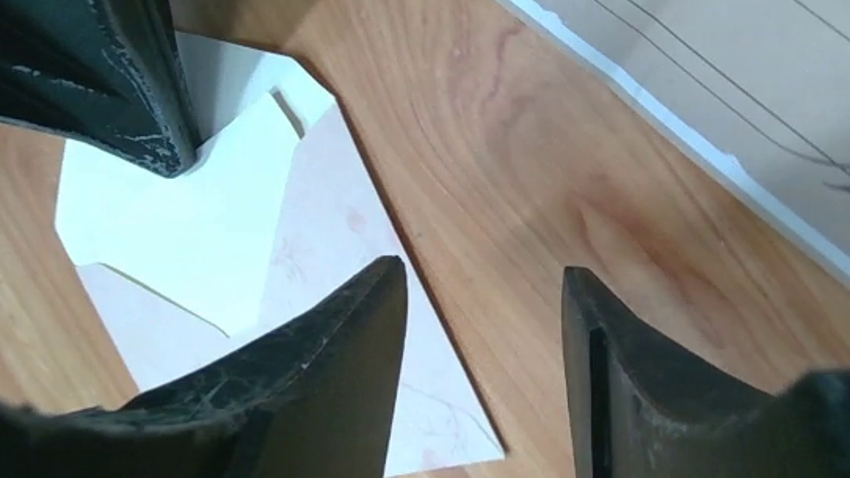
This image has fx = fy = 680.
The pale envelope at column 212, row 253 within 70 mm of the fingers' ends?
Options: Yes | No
No
